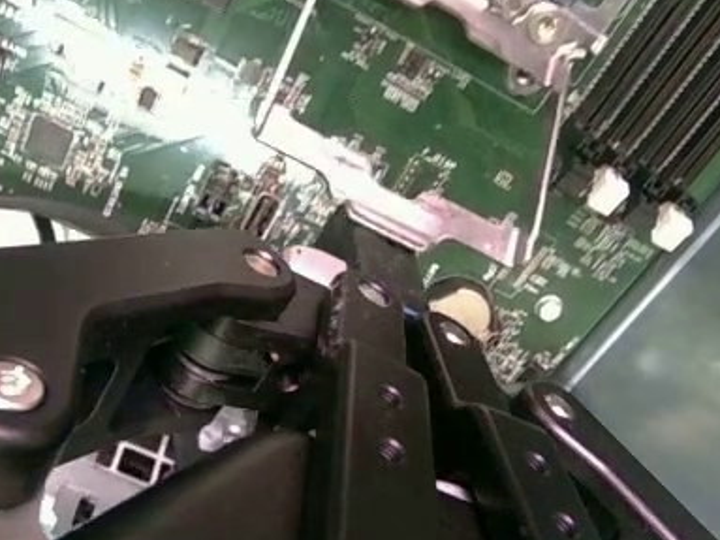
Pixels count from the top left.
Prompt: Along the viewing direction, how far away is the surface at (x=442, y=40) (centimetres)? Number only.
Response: 18.5

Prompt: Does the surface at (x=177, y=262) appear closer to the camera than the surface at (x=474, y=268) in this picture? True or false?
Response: true

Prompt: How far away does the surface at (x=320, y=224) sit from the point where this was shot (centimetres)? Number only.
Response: 20.9

